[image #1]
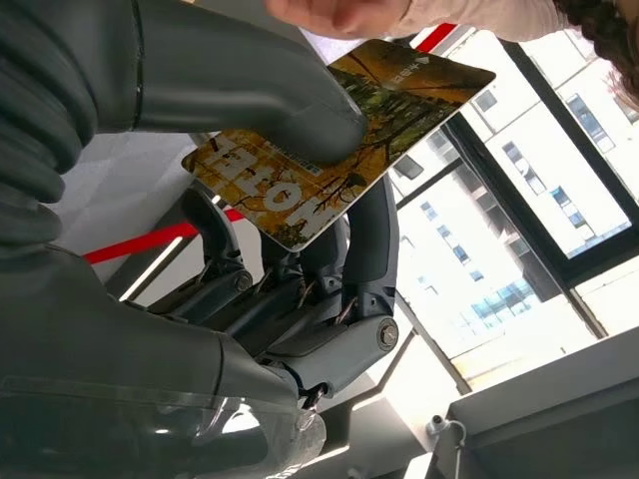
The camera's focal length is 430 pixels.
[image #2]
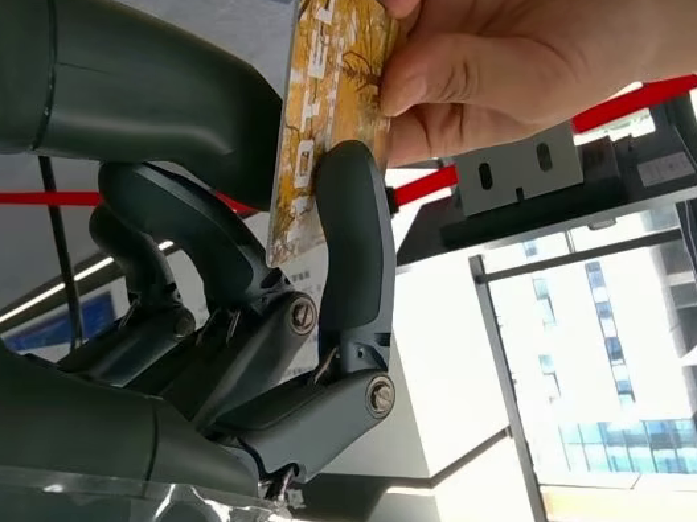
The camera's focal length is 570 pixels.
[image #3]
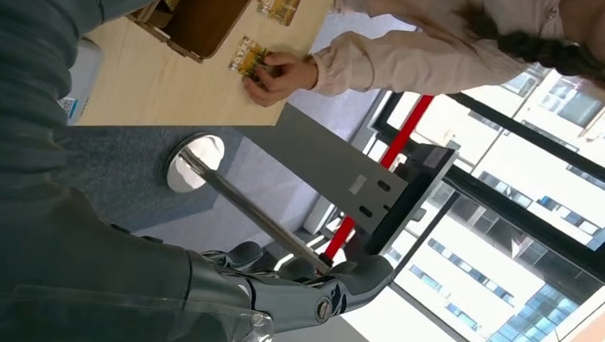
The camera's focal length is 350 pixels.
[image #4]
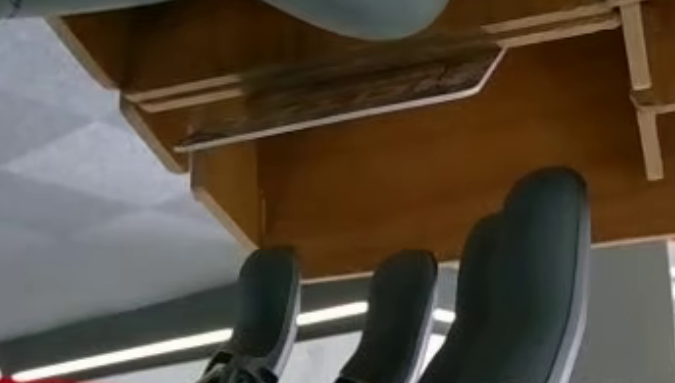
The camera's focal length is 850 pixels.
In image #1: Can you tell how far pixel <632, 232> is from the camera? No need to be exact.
2.9m.
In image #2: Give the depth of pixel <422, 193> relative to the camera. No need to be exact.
1.3m.
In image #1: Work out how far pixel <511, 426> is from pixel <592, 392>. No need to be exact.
0.7m.
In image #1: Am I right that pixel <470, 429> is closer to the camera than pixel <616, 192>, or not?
No.
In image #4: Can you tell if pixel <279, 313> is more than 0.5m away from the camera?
No.
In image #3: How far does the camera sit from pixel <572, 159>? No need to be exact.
2.8m.
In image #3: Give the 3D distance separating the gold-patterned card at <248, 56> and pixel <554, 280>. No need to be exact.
3.8m.
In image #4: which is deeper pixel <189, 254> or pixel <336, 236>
Pixel <189, 254>.
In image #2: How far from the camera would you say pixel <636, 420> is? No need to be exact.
3.5m.
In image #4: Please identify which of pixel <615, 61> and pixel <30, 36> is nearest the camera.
Pixel <615, 61>.
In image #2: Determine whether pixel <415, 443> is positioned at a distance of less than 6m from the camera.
Yes.
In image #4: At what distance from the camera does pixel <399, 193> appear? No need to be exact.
0.2m.
